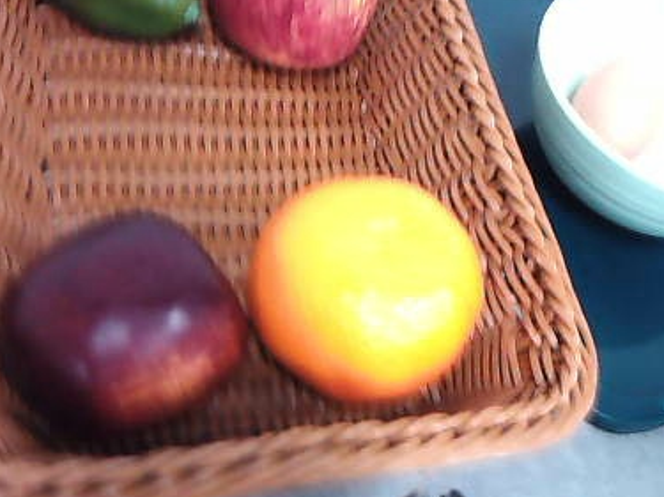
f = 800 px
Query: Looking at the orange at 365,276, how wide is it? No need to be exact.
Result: Around 3 inches, I'd say.
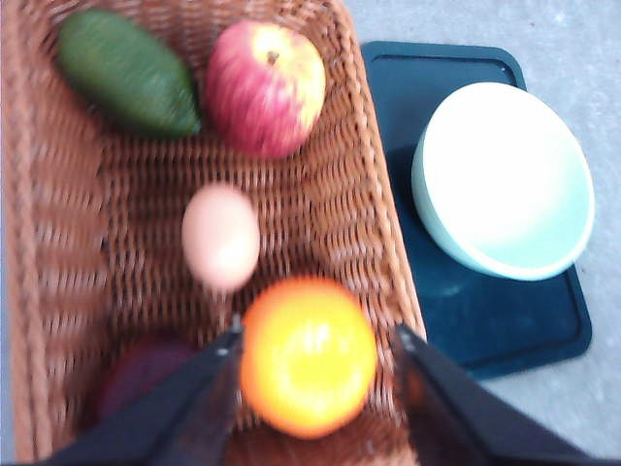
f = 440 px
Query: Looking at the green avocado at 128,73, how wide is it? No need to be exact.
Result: Around 2 inches, I'd say.
